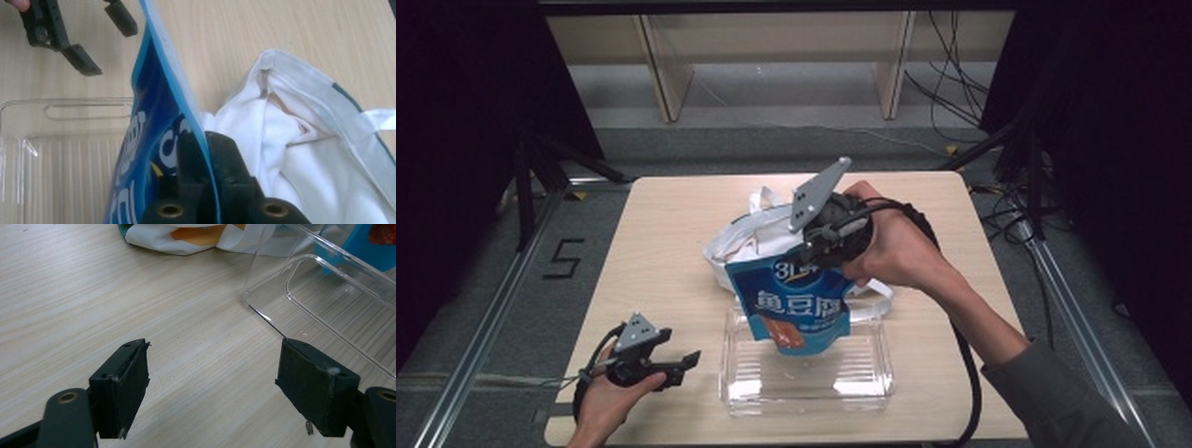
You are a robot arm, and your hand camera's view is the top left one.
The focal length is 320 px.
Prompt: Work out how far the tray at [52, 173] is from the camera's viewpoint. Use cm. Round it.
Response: 33 cm

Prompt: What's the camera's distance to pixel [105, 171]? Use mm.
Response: 342 mm

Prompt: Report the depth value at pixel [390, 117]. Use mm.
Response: 345 mm

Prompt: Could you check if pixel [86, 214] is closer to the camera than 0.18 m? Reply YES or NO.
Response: NO

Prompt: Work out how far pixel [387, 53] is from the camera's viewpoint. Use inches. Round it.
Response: 21 in

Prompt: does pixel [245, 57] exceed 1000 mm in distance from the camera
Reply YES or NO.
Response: NO

